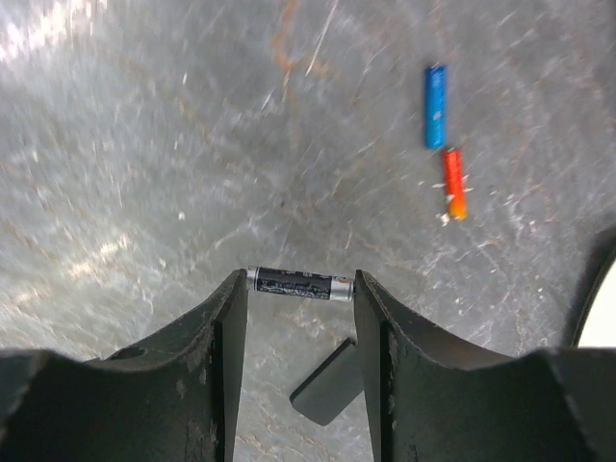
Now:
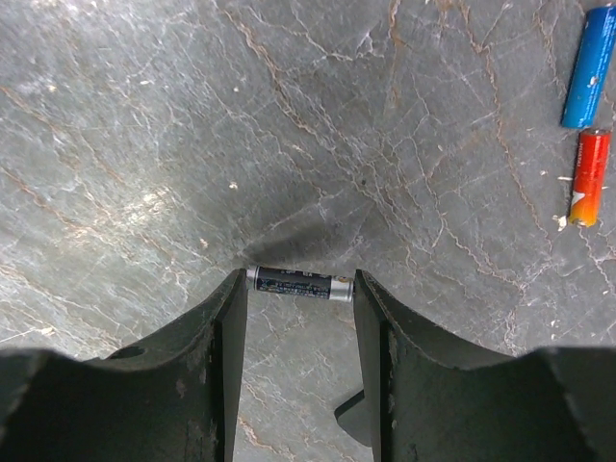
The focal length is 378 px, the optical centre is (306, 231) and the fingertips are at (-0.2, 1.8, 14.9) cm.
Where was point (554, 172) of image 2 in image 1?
[430, 182]
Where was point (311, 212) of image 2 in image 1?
[245, 230]
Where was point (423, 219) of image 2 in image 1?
[334, 228]
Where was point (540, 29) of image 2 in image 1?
[394, 83]
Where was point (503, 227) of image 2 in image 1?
[399, 227]
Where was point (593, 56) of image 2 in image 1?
[434, 98]
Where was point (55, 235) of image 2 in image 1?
[42, 269]
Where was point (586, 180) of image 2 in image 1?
[453, 185]
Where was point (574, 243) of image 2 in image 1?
[458, 234]
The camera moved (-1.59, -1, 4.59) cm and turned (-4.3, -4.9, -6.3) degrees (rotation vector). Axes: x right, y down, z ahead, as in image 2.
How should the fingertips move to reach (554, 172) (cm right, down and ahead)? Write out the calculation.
Same point in image 1: (430, 182)
Lens distortion: small
Without the rotation = (430, 182) rotated by (4.3, 4.9, 6.3) degrees = (475, 167)
Parallax in x = 475 − 554 = -79 px
Pixels from centre = 475 − 306 = 169 px
Depth = (focal length × move right − pixels from centre × move ahead) ÷ parallax = (378 × (-1.59) − 169 × 4.59) ÷ (-79) = (-601.02 − 775.71) ÷ (-79) = -1376.73 ÷ (-79) = 17.4 cm
Right of the camera ≈ 11.6 cm
Down from the camera ≈ -2.8 cm
Offset = (right, down, depth) − fingertips = (11.6, -2.8, 17.4) − (-0.2, 1.8, 14.9) = (11.8, -4.6, 2.5) cm
Is that point where the fingertips would close? no
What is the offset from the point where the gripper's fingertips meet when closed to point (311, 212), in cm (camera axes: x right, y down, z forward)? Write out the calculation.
Same point in image 1: (245, 230)
Lens distortion: small
Without the rotation = (245, 230) rotated by (4.3, 4.9, 6.3) degrees = (280, 197)
Parallax in x = 280 − 311 = -31 px
Pixels from centre = 280 − 306 = -26 px
Depth = (focal length × move right − pixels from centre × move ahead) ÷ parallax = (378 × (-1.59) − (-26) × 4.59) ÷ (-31) = (-601.02 − (-119.34)) ÷ (-31) = -481.68 ÷ (-31) = 15.5 cm
Right of the camera = (x − centre x) × depth ÷ focal length = (311 − 306) × 15.5 ÷ 378 = 0.2 cm
Down from the camera = (y − centre y) × depth ÷ focal length = (212 − 231) × 15.5 ÷ 378 = -0.8 cm
Offset = (right, down, depth) − fingertips = (0.2, -0.8, 15.5) − (-0.2, 1.8, 14.9) = (0.4, -2.6, 0.6) cm
Is that point where the fingertips would close? no
